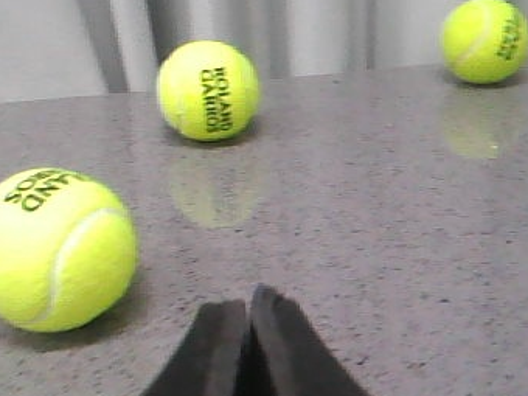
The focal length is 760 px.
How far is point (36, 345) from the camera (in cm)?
31.3
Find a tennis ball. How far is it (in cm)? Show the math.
Location: (50, 247)
Edges: (51, 168), (51, 331)
Apparent size = 331 - 168 = 163 px
Real size ~ 6.5 cm
Distance from the camera = focal length * real size / apparent size = 760 * 6.5 / 163 = 30.3 cm
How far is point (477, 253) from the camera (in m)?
0.359
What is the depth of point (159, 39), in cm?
65.2
